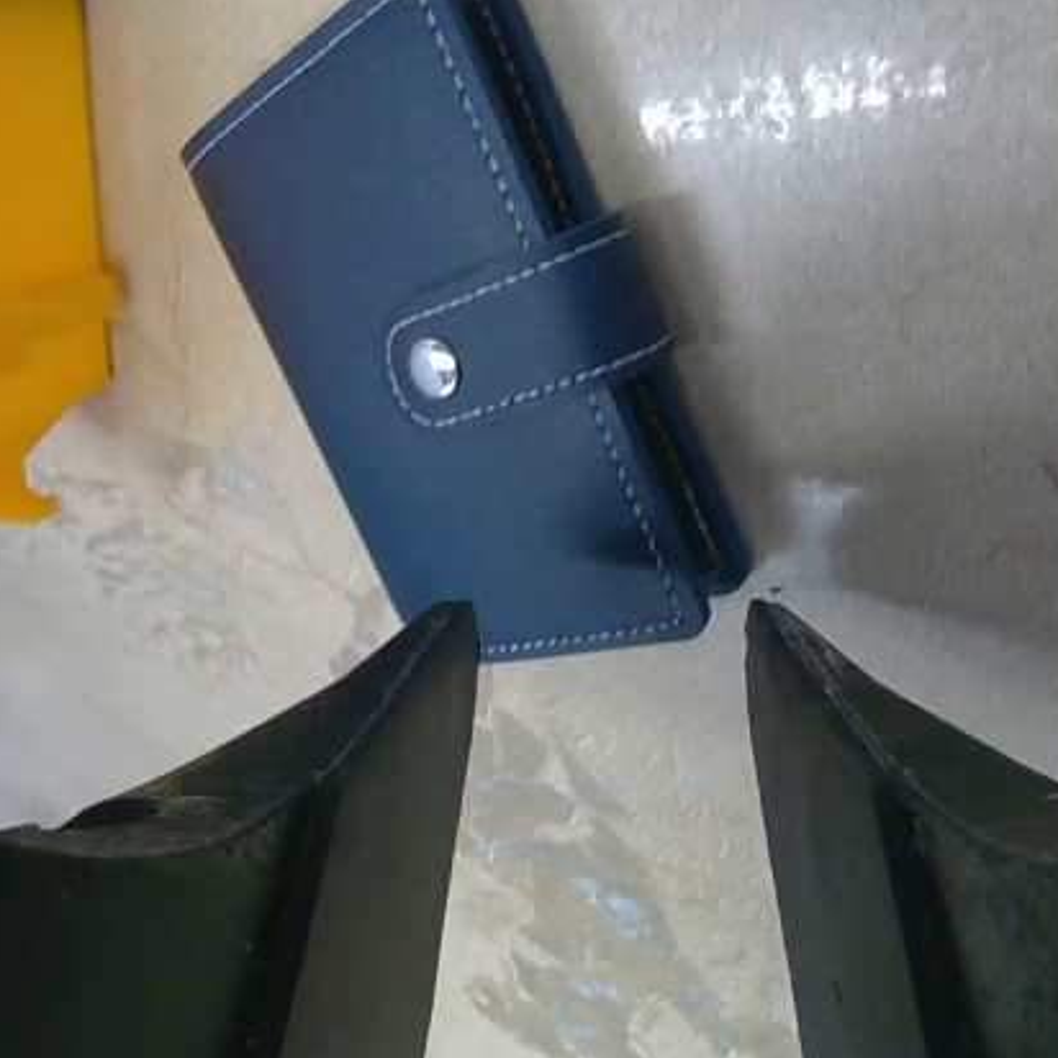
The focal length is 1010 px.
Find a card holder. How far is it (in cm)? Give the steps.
Pixel: (455, 306)
Opposite edges: (324, 26), (620, 645)
Apparent size = sqrt((620 - 324)^2 + (645 - 26)^2) = 686 px
True size ≈ 10.3 cm
Distance = focal length * true size / apparent size = 1010 * 10.3 / 686 = 15.2 cm
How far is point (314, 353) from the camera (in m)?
0.177
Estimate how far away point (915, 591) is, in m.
0.149
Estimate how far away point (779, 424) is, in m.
0.150
